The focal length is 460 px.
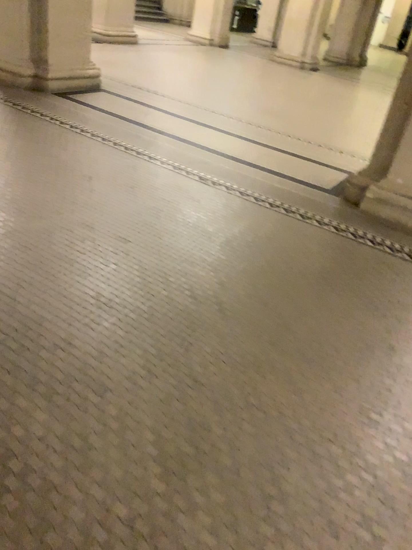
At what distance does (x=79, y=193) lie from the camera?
286 centimetres

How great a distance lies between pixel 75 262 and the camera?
7.18 feet

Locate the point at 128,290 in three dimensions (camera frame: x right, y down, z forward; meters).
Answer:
(-0.35, 0.10, 2.08)

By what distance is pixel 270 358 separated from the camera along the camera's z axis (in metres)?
1.84

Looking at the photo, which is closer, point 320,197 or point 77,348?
point 77,348

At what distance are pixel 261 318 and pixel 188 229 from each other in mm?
846

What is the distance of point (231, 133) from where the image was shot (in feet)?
15.4

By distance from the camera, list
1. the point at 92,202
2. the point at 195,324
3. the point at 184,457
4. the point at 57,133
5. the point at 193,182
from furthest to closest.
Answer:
the point at 57,133, the point at 193,182, the point at 92,202, the point at 195,324, the point at 184,457

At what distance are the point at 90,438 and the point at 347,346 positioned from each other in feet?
3.82

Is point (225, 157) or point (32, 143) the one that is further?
point (225, 157)

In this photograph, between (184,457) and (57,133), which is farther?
(57,133)

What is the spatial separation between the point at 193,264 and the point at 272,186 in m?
1.47

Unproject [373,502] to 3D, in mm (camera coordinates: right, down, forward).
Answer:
(504, 699, 1366)

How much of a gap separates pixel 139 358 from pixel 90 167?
1.95 m

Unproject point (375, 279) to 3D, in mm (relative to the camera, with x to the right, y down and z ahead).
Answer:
(967, 58, 2590)

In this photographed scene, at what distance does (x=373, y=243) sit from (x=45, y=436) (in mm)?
2381

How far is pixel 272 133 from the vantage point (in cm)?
495

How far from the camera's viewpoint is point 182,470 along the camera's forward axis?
1345 millimetres

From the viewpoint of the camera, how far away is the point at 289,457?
1.45 metres

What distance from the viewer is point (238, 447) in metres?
1.45

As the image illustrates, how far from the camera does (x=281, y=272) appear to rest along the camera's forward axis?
2.45 meters

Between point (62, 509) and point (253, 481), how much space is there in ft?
1.78

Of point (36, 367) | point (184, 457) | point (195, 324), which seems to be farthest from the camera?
point (195, 324)
